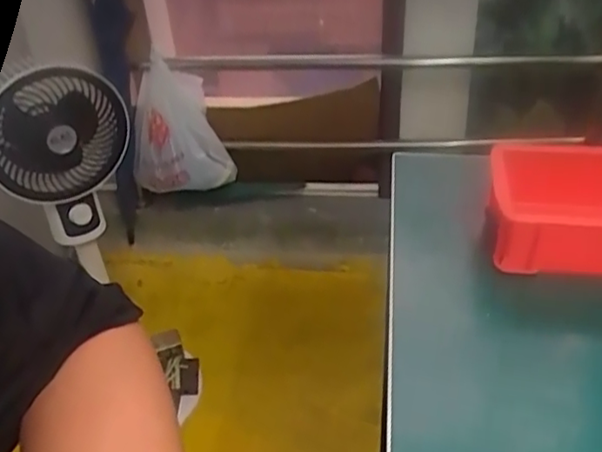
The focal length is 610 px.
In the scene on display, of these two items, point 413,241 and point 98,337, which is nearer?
point 98,337

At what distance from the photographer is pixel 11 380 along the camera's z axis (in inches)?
12.52

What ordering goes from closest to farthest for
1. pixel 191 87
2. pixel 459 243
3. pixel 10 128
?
pixel 459 243, pixel 10 128, pixel 191 87

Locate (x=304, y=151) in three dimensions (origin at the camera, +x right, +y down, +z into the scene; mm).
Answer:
(9, -210, 1723)

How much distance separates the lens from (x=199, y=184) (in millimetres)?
1555

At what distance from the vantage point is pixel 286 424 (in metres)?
1.37

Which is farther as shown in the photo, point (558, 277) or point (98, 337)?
point (558, 277)

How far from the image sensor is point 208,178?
5.076ft

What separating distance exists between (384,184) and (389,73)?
31.2cm

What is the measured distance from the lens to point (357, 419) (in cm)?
130.6

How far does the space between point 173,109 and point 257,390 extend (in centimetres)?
72.5

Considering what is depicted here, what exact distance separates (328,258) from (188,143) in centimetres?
52.2

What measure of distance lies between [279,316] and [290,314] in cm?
3.6

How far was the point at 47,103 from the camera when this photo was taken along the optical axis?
3.078 feet

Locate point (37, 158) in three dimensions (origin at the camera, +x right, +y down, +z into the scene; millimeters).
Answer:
(-409, -105, 947)

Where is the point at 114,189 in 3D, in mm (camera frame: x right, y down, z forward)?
(-528, -102, 1725)

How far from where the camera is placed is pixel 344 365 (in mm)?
1449

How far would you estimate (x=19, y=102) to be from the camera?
3.014 ft

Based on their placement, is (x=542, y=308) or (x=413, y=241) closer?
(x=542, y=308)

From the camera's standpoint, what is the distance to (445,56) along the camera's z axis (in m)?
1.34

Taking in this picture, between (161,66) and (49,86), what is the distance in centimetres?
61.6

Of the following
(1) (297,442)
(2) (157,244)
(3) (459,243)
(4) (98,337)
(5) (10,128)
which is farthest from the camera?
(2) (157,244)

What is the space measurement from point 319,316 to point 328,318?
0.03 m
